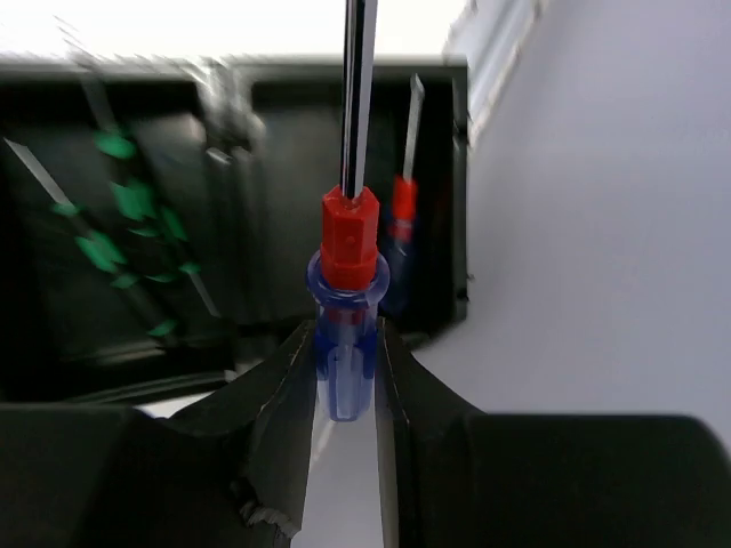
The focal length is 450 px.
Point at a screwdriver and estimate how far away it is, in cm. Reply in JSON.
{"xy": [95, 244], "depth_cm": 25.0}
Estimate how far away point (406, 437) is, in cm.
6.1
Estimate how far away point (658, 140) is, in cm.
20.9
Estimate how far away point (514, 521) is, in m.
0.030
